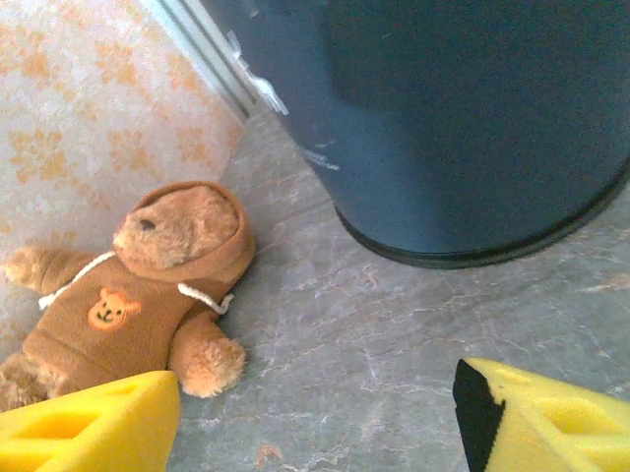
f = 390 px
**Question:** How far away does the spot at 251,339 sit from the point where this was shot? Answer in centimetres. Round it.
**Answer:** From where the picture was taken, the spot at 251,339 is about 31cm away.

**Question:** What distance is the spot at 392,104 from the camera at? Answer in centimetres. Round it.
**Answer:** The spot at 392,104 is at a depth of 17cm.

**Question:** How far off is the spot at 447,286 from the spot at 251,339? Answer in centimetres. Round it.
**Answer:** The distance from the spot at 251,339 to the spot at 447,286 is 16cm.

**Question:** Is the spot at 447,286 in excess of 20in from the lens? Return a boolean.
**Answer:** False

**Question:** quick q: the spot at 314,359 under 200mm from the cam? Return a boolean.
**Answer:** False

